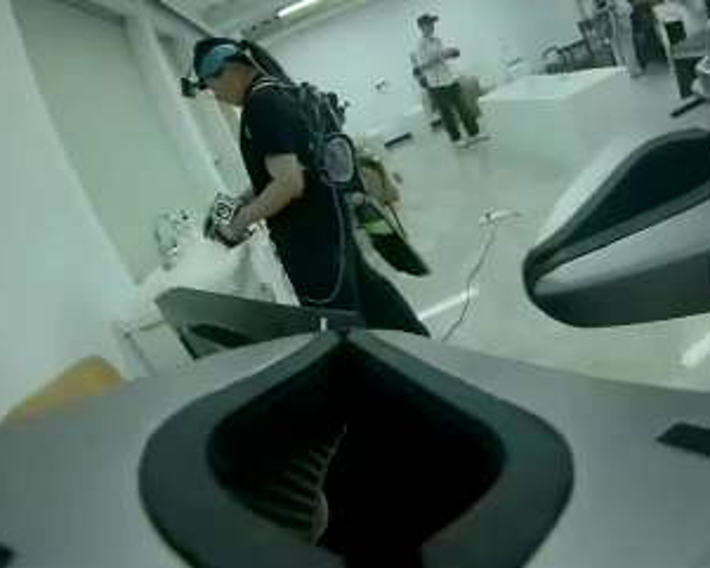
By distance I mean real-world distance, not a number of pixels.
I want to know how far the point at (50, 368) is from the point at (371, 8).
~4.54 m.
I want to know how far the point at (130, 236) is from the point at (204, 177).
~1.22 m.
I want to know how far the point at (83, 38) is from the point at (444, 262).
~2.57 m.
